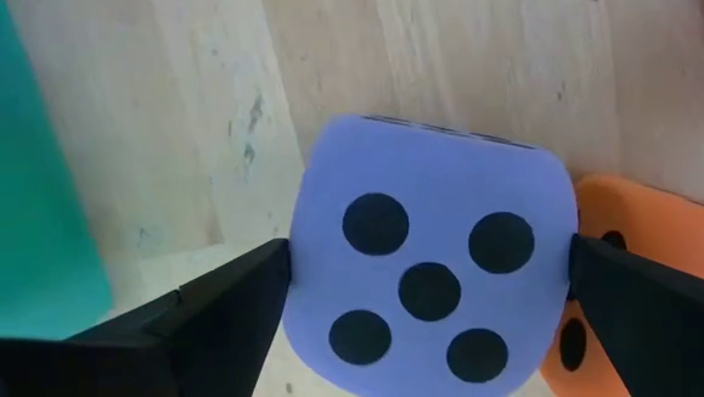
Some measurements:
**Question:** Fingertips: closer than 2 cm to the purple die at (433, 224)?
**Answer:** Yep

